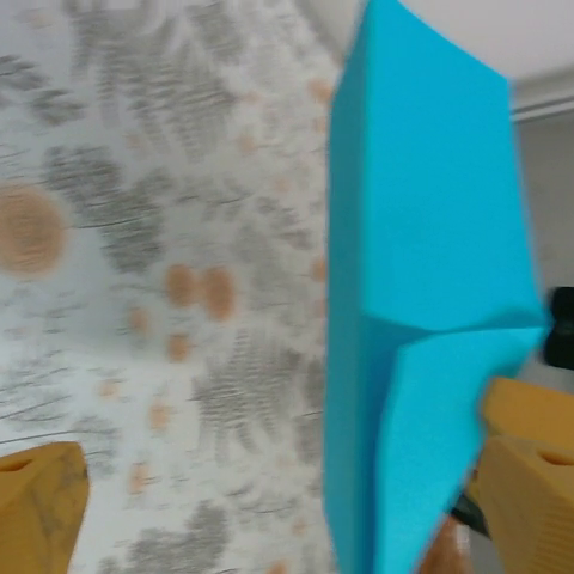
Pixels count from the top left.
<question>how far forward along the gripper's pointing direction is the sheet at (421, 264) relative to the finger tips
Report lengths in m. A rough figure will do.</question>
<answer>around 0.06 metres</answer>
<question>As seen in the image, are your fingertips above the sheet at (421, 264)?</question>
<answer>no</answer>
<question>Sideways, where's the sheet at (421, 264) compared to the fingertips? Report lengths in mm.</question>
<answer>right: 43 millimetres</answer>
